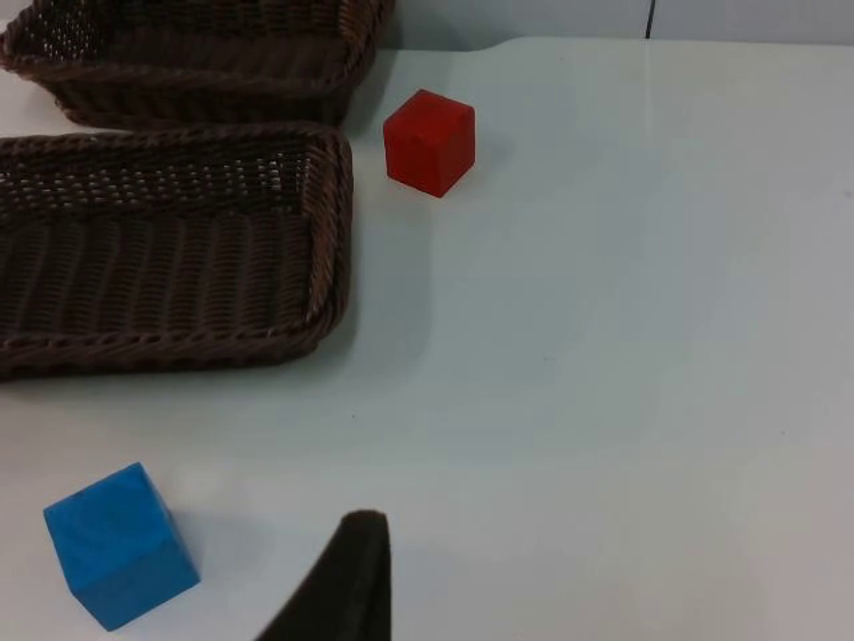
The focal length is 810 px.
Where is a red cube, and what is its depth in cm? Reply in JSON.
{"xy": [430, 140], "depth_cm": 55.9}
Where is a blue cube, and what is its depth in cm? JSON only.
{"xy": [119, 545], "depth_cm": 37.4}
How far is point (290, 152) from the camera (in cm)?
55.2
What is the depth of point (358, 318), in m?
0.521
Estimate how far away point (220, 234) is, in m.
0.559
